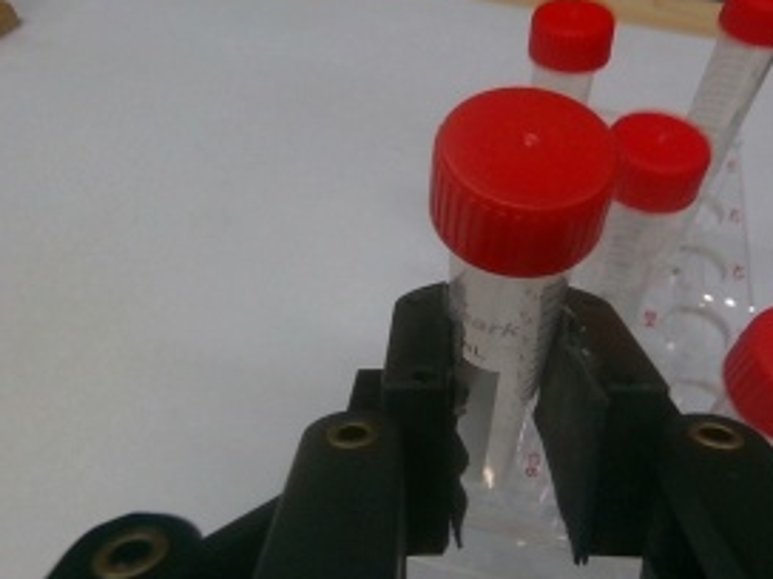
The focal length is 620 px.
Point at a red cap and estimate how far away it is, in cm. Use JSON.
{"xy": [524, 146], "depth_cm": 6.6}
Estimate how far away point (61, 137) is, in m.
0.323
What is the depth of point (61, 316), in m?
0.252
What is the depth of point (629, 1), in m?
0.455
